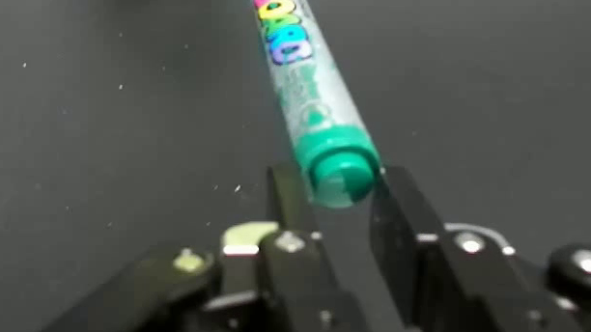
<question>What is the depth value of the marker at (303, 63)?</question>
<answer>roughly 7.7 inches</answer>
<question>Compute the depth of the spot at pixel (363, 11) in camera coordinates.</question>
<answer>roughly 16.9 inches</answer>
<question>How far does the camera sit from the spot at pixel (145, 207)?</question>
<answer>roughly 17.0 inches</answer>
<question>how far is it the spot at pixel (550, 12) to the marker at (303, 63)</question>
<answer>roughly 12.2 inches</answer>
